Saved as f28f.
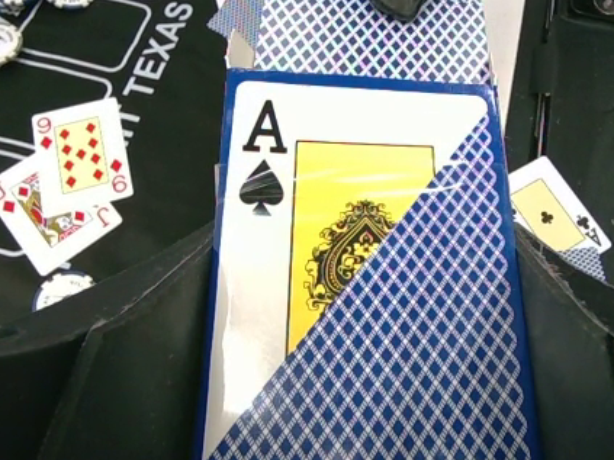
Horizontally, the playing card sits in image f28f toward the left.
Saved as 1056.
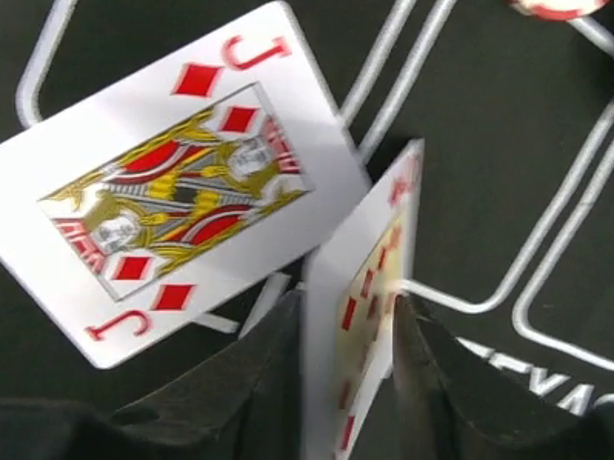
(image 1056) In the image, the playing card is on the left.
